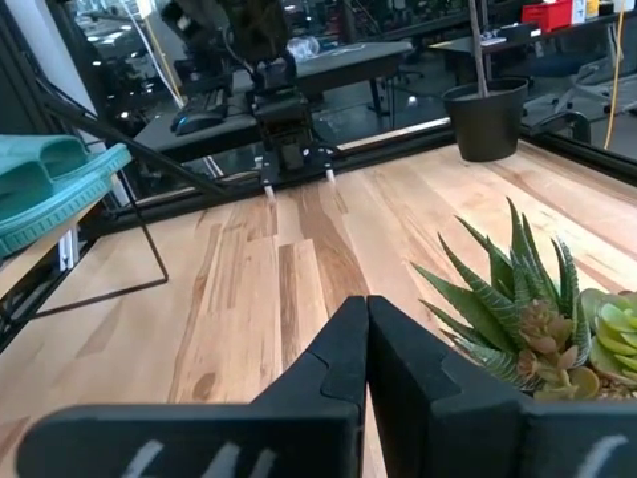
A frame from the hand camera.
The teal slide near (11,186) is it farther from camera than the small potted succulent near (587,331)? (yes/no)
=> Yes.
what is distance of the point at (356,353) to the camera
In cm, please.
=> It's 7.2cm away.
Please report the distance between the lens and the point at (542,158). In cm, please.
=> Depth: 59.6cm.
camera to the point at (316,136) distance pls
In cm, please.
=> Depth: 76.5cm.
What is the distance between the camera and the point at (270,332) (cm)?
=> Looks like 39.5cm.
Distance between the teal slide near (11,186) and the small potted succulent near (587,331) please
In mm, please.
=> Straight line: 395mm.
